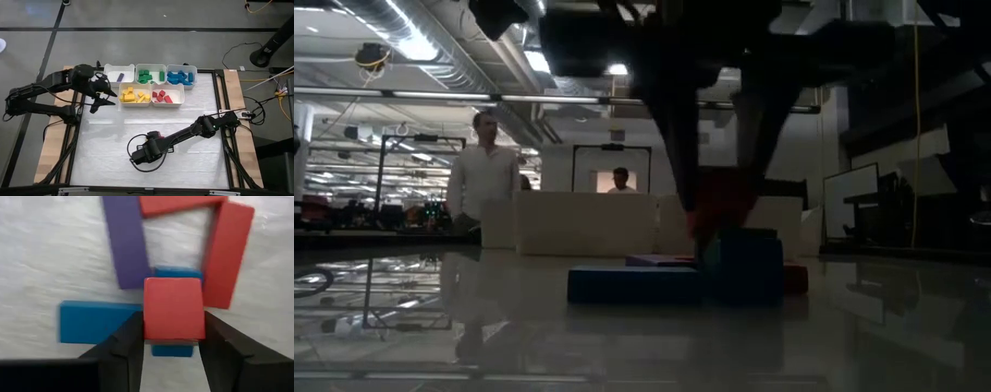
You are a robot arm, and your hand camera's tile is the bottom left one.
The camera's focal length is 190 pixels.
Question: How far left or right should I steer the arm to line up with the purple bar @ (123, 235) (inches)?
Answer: 1.3 inches left

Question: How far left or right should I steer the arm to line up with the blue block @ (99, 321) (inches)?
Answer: 2.0 inches left

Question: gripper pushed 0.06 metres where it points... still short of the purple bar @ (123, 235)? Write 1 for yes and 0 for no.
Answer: 0

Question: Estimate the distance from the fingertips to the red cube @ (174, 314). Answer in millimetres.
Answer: about 19 millimetres

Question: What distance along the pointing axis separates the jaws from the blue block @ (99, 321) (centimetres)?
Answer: about 2.7 centimetres

